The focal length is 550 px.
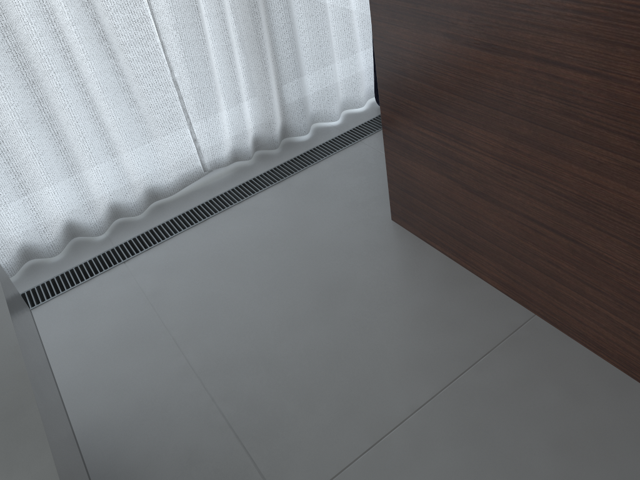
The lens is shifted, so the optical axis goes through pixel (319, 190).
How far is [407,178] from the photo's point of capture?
66.3 inches

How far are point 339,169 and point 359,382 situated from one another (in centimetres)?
98

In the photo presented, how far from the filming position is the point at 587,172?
1.13 metres

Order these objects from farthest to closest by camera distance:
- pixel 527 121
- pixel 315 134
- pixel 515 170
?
1. pixel 315 134
2. pixel 515 170
3. pixel 527 121

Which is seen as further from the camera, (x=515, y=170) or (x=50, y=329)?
(x=50, y=329)

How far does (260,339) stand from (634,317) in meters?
0.93

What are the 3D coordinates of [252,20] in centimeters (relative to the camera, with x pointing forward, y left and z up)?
(206, 25, 64)

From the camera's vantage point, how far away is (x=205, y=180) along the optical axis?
7.45 feet

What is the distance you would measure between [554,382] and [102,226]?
158 centimetres

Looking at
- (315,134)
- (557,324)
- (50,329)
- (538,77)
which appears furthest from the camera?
(315,134)

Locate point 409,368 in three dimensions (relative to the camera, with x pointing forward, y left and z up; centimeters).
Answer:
(139, -23, -45)

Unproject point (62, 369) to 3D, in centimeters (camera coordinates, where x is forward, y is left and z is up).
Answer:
(157, 73, -51)

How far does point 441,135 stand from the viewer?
4.78ft

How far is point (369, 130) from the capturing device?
7.88 ft

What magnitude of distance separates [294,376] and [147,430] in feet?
1.25

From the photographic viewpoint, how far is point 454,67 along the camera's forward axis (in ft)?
4.29

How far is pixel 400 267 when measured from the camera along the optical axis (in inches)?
66.5

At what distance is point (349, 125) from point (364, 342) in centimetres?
120

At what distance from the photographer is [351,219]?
6.29 ft

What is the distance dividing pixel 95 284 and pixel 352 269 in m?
0.86

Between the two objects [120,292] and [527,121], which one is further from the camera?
[120,292]

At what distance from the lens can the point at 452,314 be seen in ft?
4.96

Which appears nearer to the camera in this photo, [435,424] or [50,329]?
[435,424]
